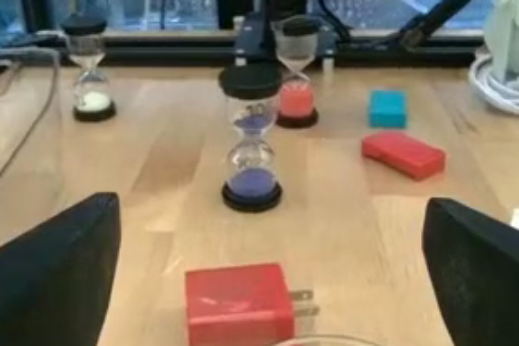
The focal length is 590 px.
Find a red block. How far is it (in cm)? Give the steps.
Location: (237, 312)
Opposite edges: (187, 317), (291, 307)
Size in the image = sqrt((291 - 187)**2 + (317 - 307)**2) = 104 px
True size ~ 5.4 cm
Depth = focal length * true size / size in the image = 590 * 5.4 / 104 = 30.6 cm
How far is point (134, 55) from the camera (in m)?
0.76
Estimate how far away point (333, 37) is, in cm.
73.7
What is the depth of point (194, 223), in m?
0.42
